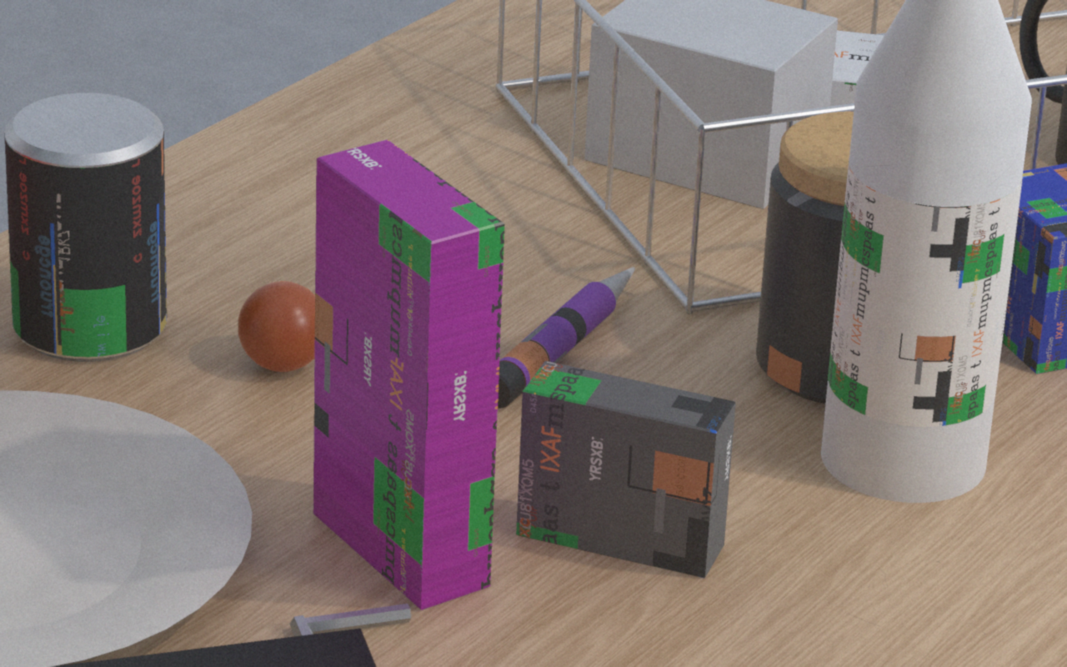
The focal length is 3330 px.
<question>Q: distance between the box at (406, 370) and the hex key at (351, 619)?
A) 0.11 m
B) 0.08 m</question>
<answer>A)</answer>
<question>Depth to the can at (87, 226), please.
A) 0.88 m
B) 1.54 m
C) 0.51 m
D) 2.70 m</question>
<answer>B)</answer>
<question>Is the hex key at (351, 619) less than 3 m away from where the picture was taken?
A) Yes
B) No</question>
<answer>A)</answer>
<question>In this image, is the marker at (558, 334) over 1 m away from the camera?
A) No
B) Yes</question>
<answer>B)</answer>
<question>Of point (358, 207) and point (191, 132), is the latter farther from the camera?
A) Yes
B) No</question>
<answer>A)</answer>
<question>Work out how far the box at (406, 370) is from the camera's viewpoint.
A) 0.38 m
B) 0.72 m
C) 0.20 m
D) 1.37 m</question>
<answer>D)</answer>
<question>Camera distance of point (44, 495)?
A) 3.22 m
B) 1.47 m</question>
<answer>B)</answer>
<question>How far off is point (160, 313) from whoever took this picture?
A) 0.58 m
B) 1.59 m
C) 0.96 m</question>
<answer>B)</answer>
